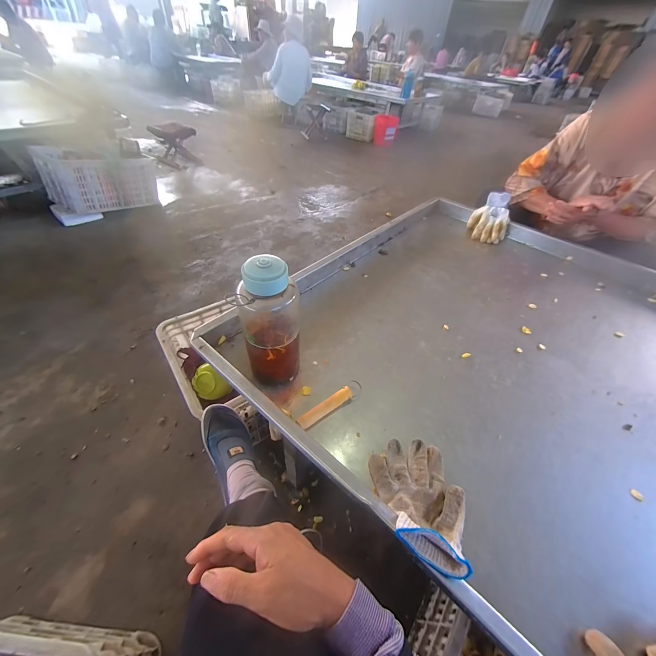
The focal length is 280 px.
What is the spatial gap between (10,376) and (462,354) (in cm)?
135.6

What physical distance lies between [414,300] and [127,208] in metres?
1.87

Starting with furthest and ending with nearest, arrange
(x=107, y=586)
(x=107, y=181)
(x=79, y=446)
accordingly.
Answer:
(x=107, y=181) > (x=79, y=446) > (x=107, y=586)

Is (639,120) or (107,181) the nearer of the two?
(639,120)

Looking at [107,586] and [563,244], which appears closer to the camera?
[107,586]

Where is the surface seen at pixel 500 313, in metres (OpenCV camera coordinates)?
(0.439, -0.036, 0.714)

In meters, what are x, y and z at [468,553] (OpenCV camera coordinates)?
(0.187, 0.299, 0.374)

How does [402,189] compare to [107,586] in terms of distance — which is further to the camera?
[402,189]

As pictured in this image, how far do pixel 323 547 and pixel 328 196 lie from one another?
2218 millimetres

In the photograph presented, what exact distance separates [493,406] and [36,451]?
116.4 centimetres

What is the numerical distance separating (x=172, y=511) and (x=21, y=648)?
0.34 meters

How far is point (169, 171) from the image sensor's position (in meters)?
2.35

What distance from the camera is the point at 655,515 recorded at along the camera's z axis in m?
0.42

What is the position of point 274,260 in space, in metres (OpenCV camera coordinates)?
(-0.076, -0.095, 0.401)

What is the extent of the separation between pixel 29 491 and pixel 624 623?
1173 millimetres

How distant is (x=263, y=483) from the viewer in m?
0.45

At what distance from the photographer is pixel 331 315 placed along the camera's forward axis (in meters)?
0.69

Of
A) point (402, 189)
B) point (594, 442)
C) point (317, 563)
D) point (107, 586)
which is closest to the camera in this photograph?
point (317, 563)

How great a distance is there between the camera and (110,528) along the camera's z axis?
26.34 inches

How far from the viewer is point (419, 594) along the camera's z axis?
0.63m

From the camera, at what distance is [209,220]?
184.6cm

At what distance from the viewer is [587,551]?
38.5 cm

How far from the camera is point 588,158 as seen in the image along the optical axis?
92.0 centimetres
